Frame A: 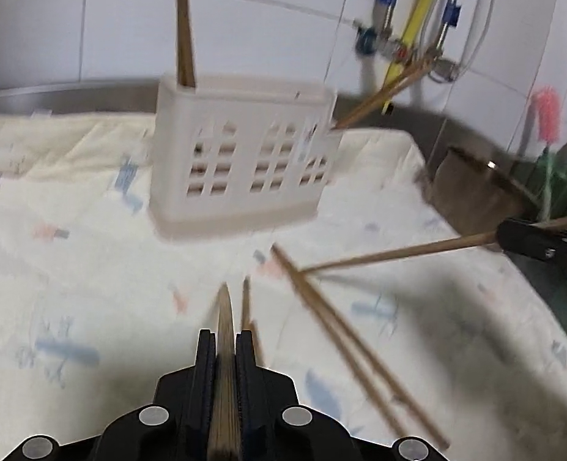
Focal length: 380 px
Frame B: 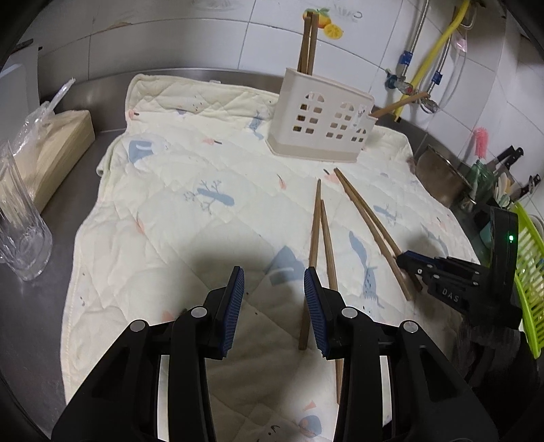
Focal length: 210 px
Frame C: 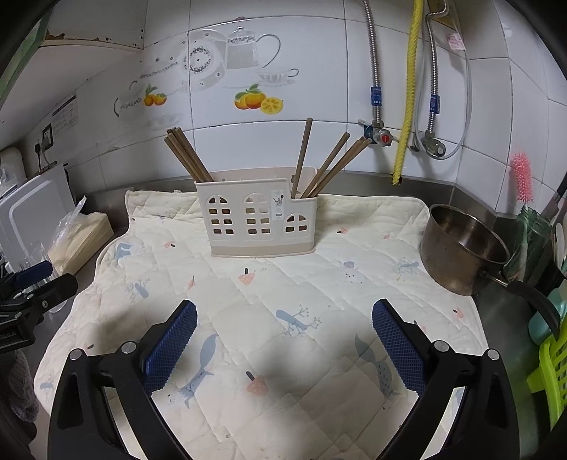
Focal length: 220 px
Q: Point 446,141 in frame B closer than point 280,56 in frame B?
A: No.
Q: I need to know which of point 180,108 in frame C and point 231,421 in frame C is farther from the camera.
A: Point 180,108 in frame C is further away.
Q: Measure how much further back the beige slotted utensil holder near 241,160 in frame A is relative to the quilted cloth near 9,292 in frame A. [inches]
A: Around 3.8 inches, I think.
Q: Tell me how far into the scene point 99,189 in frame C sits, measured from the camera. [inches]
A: Looks like 18.9 inches.
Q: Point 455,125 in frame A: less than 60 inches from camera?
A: Yes.
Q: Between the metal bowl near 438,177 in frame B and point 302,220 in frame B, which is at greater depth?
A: That would be the metal bowl near 438,177 in frame B.
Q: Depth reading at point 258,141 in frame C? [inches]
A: About 16.8 inches from the camera.
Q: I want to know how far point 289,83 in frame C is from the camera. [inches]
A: I'd estimate 13.9 inches.
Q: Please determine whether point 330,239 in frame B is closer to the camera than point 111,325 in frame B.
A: No.
